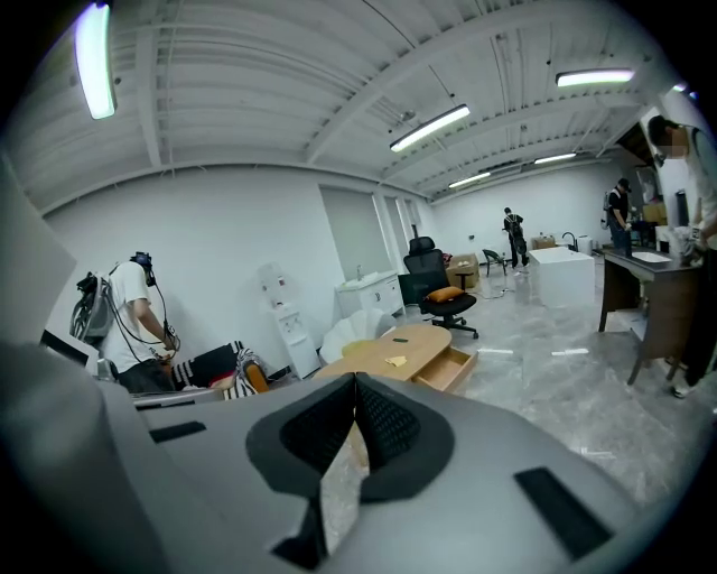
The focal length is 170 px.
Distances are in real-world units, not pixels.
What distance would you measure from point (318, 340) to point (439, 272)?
1.802m

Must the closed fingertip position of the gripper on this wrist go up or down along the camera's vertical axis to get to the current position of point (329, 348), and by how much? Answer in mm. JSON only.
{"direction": "down", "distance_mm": 558}

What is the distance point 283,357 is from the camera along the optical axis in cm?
191.7

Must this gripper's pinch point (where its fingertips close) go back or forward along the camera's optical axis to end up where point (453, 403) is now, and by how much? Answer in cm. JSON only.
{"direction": "back", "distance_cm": 4.2}

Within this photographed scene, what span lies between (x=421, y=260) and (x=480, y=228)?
425.9cm

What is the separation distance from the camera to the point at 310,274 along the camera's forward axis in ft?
7.382

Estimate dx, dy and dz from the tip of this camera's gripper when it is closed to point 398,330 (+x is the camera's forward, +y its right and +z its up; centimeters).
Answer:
(124.0, 34.5, -26.1)

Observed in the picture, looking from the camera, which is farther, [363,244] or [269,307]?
[363,244]

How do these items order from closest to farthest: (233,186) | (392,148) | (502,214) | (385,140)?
(233,186) < (392,148) < (385,140) < (502,214)

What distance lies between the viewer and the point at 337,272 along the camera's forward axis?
2.563 m

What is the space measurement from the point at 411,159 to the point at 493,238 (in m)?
3.606

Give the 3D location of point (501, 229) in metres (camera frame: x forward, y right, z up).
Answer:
(4.011, 4.335, 1.878)

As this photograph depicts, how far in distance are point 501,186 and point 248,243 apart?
6311 millimetres

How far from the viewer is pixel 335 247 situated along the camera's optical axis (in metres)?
2.563

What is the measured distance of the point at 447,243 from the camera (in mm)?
5293

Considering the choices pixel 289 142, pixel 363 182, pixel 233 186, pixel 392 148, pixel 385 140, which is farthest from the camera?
pixel 363 182

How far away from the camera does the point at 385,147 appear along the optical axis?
7.788 ft

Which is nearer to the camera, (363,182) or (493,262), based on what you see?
(363,182)

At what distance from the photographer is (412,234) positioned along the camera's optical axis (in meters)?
4.523

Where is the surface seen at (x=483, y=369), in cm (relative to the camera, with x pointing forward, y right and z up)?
(112.1, 103.0, -63.2)

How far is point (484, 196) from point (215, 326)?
22.219 ft

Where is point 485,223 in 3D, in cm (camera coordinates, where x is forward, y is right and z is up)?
(428.3, 396.7, 210.1)

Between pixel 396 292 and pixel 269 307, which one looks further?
pixel 396 292

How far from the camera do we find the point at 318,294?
2.315m

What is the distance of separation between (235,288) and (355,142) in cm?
265.4

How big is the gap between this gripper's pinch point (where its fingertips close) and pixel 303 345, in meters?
1.848

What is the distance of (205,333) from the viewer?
53.89 inches
